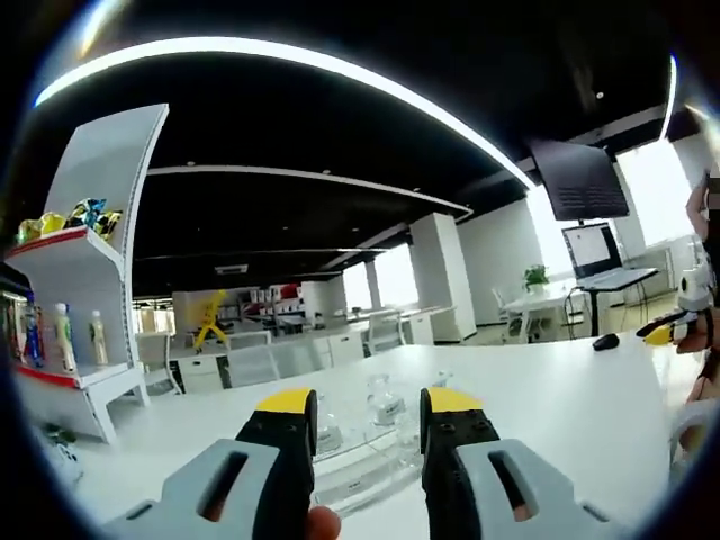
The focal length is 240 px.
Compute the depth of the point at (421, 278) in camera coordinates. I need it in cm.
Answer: Roughly 485.1 cm.
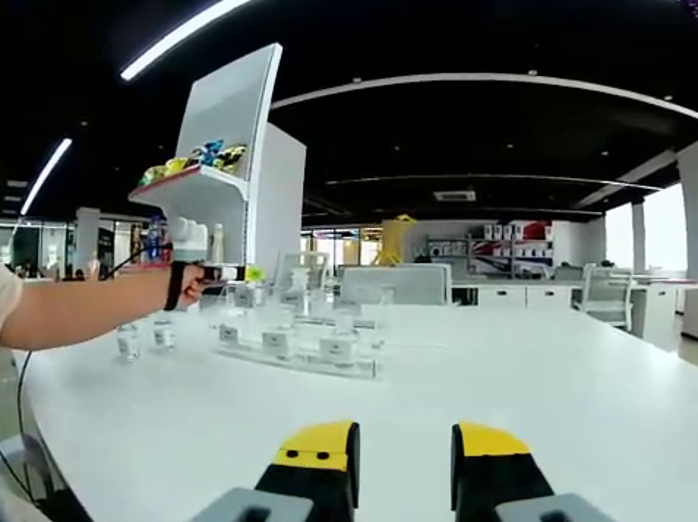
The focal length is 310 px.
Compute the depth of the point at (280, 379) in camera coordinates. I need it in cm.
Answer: Roughly 42.3 cm.
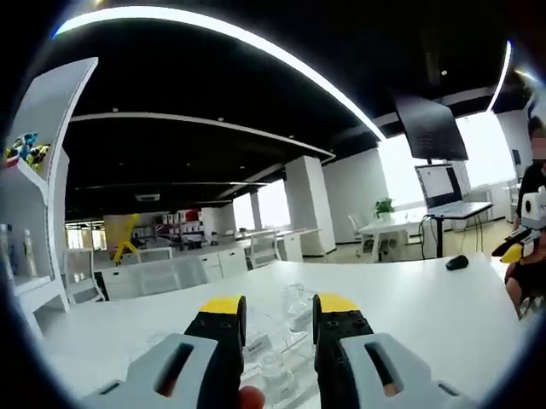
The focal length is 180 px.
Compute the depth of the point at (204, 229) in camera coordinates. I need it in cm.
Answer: Roughly 540.2 cm.
